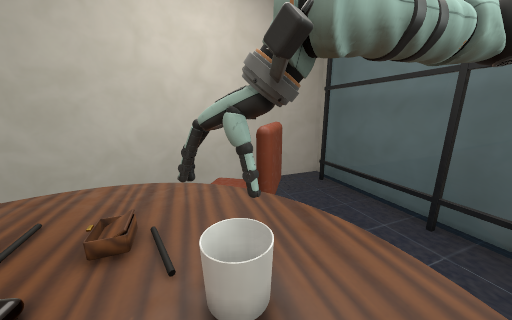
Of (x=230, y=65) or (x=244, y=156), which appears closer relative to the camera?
(x=244, y=156)

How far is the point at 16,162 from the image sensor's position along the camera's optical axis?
2014mm

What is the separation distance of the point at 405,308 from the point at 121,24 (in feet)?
9.45

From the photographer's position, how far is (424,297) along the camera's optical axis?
0.29 meters

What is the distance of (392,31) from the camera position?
0.19 meters

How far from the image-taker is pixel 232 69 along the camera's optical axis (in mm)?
2567

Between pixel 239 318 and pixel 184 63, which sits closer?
pixel 239 318

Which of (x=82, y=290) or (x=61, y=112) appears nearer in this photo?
(x=82, y=290)

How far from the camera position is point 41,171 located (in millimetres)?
2100

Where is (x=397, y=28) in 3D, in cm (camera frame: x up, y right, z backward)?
(12.4, 13.4, -19.1)

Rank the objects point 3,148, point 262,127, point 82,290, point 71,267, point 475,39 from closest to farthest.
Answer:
point 475,39
point 82,290
point 71,267
point 262,127
point 3,148

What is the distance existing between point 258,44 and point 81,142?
235.4 cm

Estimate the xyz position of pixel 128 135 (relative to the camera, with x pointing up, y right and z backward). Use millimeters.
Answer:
(280, -1459, -2312)

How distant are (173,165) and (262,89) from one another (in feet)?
8.51

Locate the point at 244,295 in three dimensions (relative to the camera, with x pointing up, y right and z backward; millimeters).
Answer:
(-162, -14, -242)

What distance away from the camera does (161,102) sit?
236.0cm

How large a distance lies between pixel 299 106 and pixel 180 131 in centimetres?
173.2

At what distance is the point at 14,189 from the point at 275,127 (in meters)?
2.76

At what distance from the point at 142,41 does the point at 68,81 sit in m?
0.83

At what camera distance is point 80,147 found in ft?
7.13

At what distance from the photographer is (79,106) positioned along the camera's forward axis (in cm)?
209.7

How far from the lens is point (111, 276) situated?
1.085 feet

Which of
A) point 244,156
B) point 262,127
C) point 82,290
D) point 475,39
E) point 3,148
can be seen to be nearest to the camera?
point 244,156
